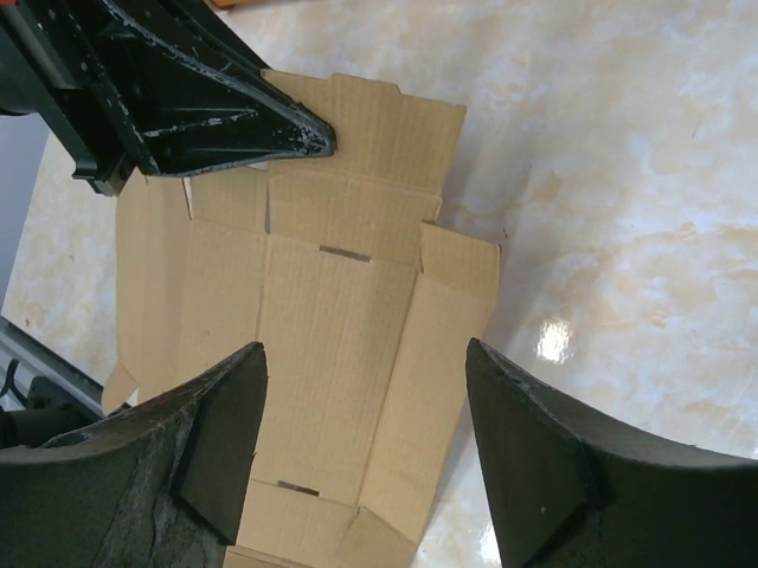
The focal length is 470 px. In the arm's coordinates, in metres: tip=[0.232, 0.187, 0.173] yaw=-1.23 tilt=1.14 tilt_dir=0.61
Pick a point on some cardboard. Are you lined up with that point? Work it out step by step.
Cardboard: at (316, 259)
Going straight down, the gripper lands at: (503, 365)
Error right in the picture ~ -0.080 m
Error up in the picture ~ 0.058 m
Picture right, in the arm's axes = (cos(yaw), sin(yaw)) = (cos(-1.23), sin(-1.23)) = (0.334, -0.942)
Picture up, in the arm's axes = (-sin(yaw), cos(yaw)) = (0.942, 0.334)
Move = error right * picture right + error up * picture up = -0.080 * (0.334, -0.942) + 0.058 * (0.942, 0.334) = (0.028, 0.095) m
New position = tip + move = (0.232, 0.187) + (0.028, 0.095) = (0.260, 0.282) m
Length of the move = sqrt(0.028**2 + 0.095**2) = 0.099 m
Lined up (within 0.02 m)? 0.099 >= 0.02, so no
